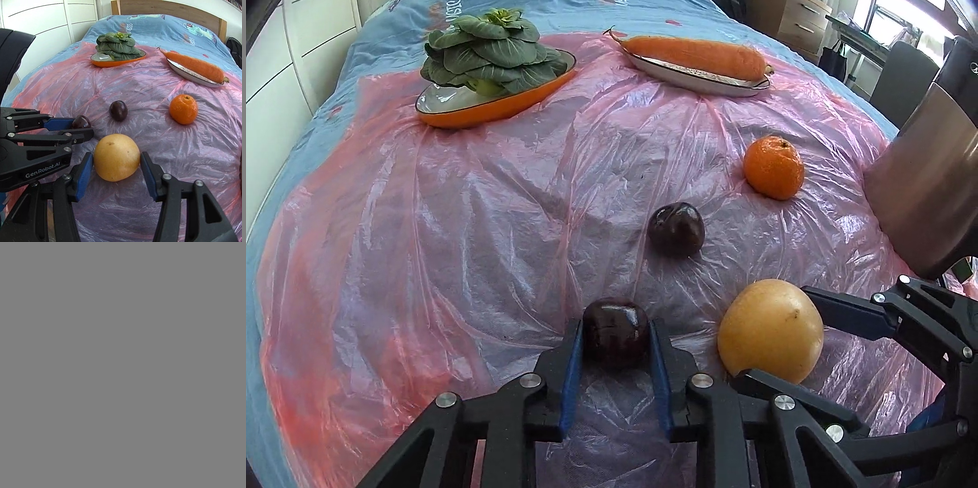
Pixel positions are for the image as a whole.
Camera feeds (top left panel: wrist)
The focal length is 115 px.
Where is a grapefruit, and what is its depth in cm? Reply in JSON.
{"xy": [116, 157], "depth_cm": 10.2}
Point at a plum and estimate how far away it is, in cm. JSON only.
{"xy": [81, 122], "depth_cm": 14.7}
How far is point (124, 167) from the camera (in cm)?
10.1
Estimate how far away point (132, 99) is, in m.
0.179
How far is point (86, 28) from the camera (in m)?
1.045
